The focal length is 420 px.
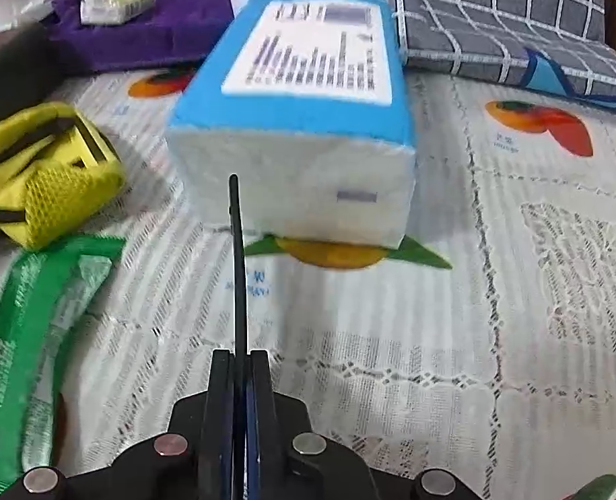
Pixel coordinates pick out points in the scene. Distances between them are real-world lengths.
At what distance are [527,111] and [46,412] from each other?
31.4 centimetres

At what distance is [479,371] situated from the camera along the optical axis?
136 mm

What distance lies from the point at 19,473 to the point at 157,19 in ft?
1.317

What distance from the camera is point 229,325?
0.147 m

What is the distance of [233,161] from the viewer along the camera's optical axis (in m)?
0.144

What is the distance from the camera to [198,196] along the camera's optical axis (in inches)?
6.34

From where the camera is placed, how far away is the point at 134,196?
191 mm

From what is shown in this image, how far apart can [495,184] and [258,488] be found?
185mm

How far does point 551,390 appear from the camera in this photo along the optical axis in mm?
130

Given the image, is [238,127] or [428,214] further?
[428,214]

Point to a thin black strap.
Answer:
(237, 270)

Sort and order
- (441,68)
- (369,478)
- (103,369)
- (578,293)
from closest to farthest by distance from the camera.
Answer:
(369,478) → (103,369) → (578,293) → (441,68)

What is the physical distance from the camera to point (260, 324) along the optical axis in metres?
0.148

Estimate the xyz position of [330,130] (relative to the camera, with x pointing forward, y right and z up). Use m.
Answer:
(0.131, 0.008, 0.039)

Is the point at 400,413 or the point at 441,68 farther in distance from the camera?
the point at 441,68

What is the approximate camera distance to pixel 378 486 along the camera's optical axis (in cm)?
7.1

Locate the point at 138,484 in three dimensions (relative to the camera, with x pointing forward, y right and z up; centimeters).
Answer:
(6.0, -2.8, -4.2)

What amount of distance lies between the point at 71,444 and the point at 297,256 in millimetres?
113
